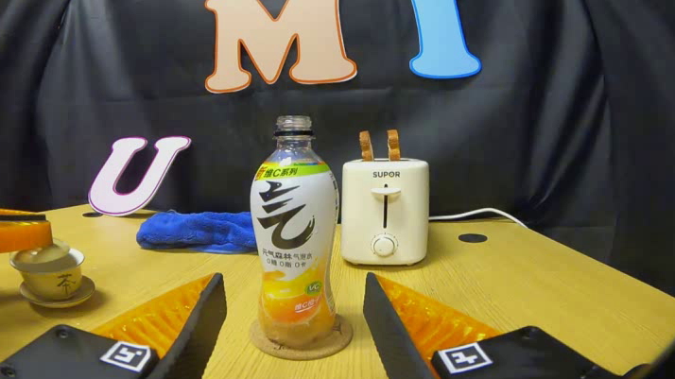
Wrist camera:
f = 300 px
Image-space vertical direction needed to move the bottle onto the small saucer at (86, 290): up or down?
down
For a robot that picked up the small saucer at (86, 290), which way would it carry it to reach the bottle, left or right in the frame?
right
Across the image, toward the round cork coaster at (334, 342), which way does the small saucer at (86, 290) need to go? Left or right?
right
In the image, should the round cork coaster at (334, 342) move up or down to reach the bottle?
up
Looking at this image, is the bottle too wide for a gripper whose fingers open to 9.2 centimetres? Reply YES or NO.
NO
